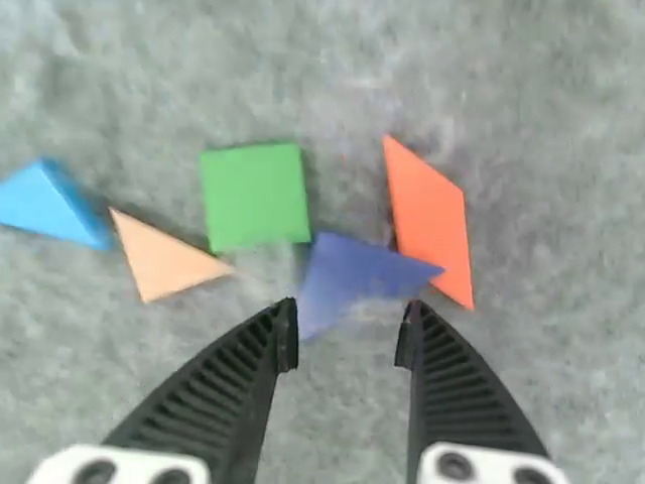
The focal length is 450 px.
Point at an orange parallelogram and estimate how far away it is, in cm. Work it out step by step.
Position in the image: (428, 219)
Edge pixels: (393, 226), (465, 217)
Apparent size = √((465 − 393)² + (226 − 217)²) = 73 px
True size ≈ 2.7 cm
Depth = focal length × true size / apparent size = 450 × 2.7 / 73 = 16.6 cm
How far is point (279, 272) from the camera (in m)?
0.173
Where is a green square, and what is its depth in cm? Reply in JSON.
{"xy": [252, 194], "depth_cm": 15.9}
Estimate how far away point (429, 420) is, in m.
0.085
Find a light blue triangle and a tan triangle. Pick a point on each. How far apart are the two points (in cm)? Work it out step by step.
Light blue triangle: at (46, 205), depth ≈ 14.9 cm
Tan triangle: at (161, 264), depth ≈ 16.1 cm
Offset in the image plane ≈ 3.9 cm
Depth offset = 16.1 − 14.9 = 1.2 cm
Total distance = √(offset in the image plane² + depth offset²) = √(3.9² + 1.2²) = 4.1 cm
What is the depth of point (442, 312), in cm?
18.3
